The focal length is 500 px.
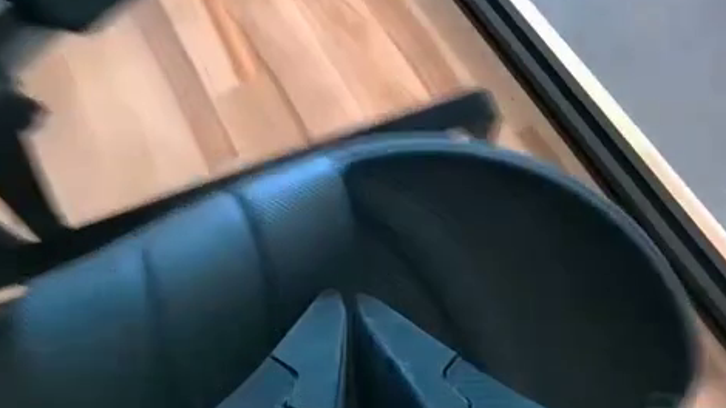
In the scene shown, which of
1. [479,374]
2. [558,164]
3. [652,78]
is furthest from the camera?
[652,78]

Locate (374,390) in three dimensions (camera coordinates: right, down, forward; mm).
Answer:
(2, 31, 83)

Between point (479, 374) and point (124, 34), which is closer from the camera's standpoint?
point (479, 374)

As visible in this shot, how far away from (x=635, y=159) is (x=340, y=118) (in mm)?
177

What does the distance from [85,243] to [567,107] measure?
0.28 meters

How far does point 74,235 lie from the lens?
6.94 inches

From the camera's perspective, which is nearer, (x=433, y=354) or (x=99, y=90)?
(x=433, y=354)

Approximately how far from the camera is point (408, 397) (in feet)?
0.22

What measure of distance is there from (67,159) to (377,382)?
0.35 m

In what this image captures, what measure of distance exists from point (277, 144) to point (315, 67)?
2.46 inches

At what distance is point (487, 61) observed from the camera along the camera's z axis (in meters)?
0.34

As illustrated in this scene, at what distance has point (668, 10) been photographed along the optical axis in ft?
4.44

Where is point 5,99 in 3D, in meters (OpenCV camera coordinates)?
(-0.108, -0.032, 0.142)

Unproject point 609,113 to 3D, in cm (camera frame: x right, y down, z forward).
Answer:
(14.7, -5.4, 32.0)

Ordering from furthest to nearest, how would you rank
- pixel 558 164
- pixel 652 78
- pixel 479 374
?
pixel 652 78
pixel 558 164
pixel 479 374

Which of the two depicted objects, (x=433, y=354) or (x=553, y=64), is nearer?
(x=433, y=354)

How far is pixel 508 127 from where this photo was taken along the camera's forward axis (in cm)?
32.8

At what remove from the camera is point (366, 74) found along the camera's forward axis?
0.35 metres

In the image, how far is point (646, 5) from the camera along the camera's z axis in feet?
4.46

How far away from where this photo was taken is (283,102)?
1.133 feet

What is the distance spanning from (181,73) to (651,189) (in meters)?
0.31

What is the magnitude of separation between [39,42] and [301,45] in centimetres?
23.0

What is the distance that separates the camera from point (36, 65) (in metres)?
0.38
